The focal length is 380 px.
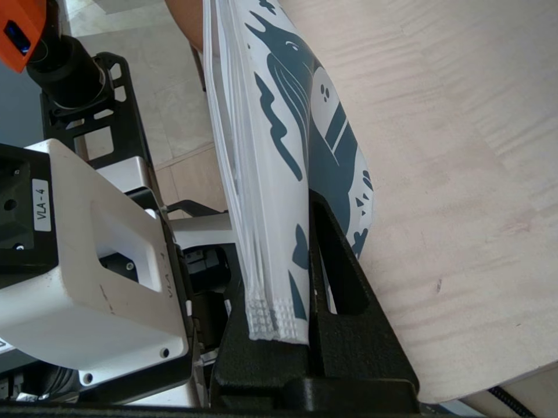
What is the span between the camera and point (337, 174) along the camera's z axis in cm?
14.7

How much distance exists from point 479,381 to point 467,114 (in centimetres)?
20.3

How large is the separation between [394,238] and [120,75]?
1.742 ft

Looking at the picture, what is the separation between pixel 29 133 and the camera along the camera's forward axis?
3.170 feet

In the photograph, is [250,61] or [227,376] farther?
[250,61]

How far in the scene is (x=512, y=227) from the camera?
0.910 ft

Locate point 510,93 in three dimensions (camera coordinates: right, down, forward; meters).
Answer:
(0.191, -0.096, 0.316)

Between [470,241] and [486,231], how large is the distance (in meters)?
0.014

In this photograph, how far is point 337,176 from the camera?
5.80 inches

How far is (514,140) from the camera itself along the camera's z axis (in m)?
0.301

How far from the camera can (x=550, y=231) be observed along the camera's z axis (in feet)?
0.893

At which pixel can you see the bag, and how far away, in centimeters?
(266,145), 8.8 centimeters

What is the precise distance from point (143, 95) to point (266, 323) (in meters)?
1.526

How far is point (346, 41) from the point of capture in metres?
0.364

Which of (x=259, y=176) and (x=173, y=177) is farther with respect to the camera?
(x=173, y=177)

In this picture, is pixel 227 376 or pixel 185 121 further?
pixel 185 121

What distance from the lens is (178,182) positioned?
1.255 metres

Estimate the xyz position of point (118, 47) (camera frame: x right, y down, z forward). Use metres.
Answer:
(-0.681, -0.688, 1.554)
